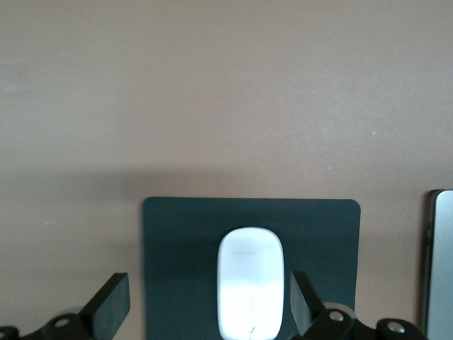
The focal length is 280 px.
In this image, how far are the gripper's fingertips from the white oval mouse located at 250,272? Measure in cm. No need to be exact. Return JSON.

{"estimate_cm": 9}

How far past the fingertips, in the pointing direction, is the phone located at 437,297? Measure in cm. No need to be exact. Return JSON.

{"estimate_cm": 9}

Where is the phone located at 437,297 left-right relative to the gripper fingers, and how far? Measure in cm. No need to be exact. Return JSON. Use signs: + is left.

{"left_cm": -21}

